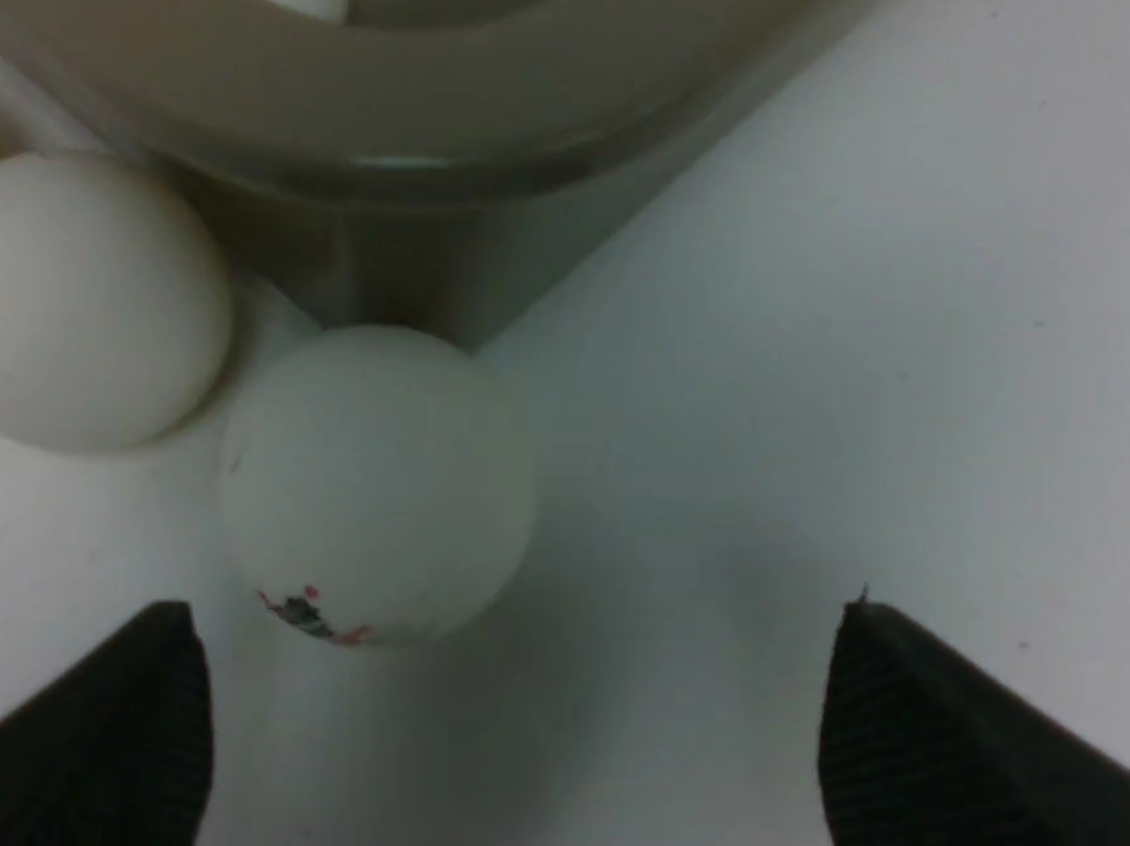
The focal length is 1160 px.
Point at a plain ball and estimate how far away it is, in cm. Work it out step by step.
Position in the image: (68, 283)
Edges: (72, 155), (72, 451)
Size in the image = 451 − 155 = 296 px
Real size ≈ 3.8 cm
Distance = focal length × real size ÷ size in the image = 1160 × 3.8 ÷ 296 = 14.9 cm
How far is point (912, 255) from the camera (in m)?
0.196
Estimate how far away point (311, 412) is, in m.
0.131
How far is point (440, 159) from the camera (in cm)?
8.8
